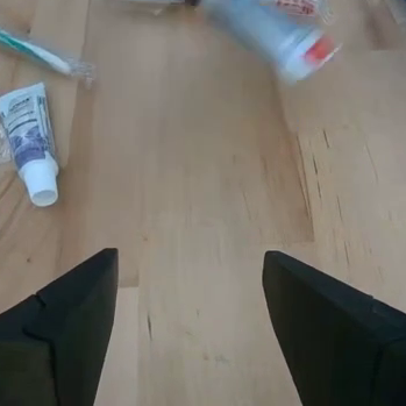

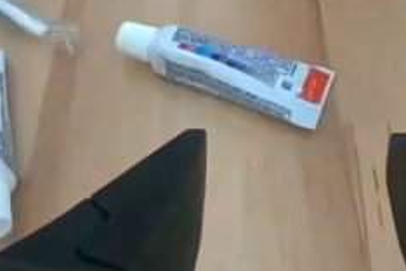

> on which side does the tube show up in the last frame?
Right
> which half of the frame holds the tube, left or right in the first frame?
Left
